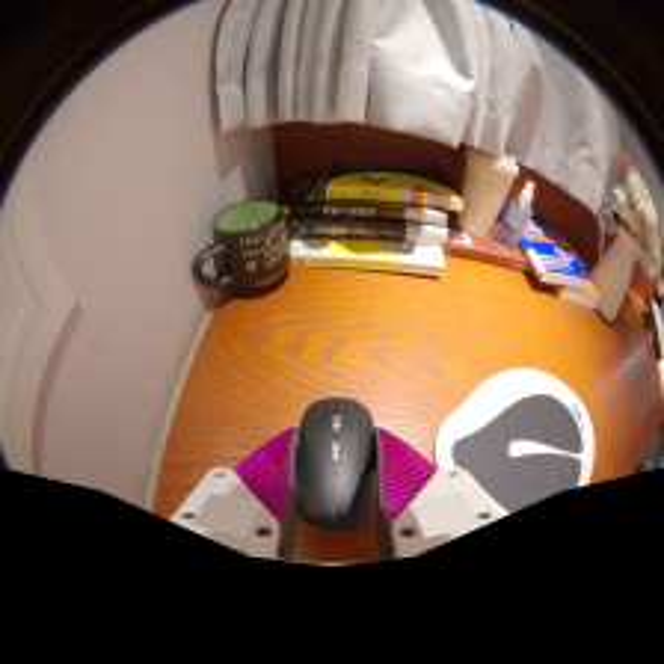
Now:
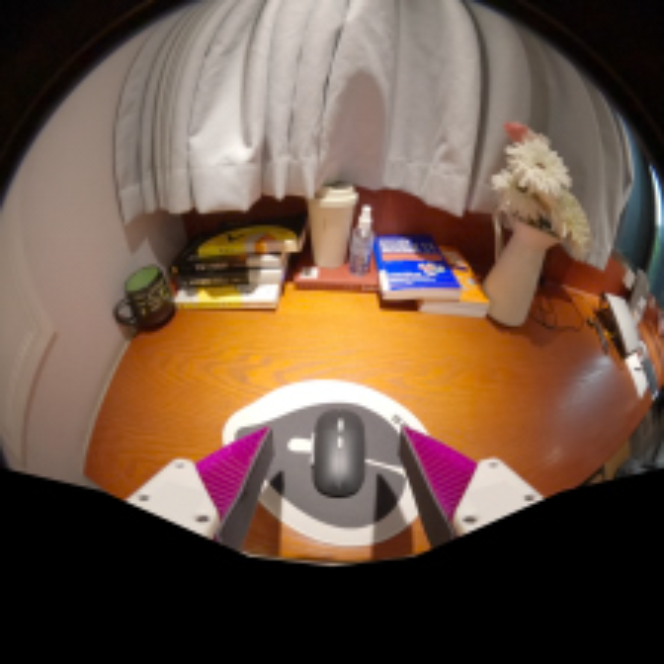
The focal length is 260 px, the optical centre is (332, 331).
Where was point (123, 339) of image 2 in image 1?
[203, 309]
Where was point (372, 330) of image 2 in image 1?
[535, 313]
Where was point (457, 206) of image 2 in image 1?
[596, 205]
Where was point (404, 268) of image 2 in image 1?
[544, 250]
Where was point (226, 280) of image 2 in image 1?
[374, 232]
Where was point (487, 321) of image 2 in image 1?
[596, 313]
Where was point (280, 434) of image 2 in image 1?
[499, 440]
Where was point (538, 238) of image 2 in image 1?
[636, 250]
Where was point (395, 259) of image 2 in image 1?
[535, 239]
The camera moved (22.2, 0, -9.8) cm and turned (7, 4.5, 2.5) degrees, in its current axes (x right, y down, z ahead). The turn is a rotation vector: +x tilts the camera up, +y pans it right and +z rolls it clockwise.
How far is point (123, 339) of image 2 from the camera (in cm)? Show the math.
In image 1: (203, 309)
Lens distortion: too large to triangulate
Depth ~ 37.5 cm
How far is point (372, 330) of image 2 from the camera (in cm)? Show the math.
In image 1: (535, 313)
Lens distortion: too large to triangulate
Depth ~ 43.1 cm
